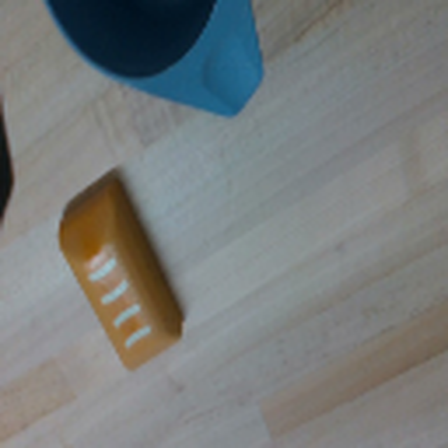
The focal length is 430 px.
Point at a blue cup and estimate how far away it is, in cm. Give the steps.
Position in the image: (204, 54)
Opposite edges: (85, 57), (260, 57)
Size in pixels = 260 - 85 = 175 px
Real size ~ 7.0 cm
Depth = focal length * real size / size in pixels = 430 * 7.0 / 175 = 17.2 cm
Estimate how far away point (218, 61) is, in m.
0.179
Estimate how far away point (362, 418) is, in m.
0.357
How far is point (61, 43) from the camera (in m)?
0.259
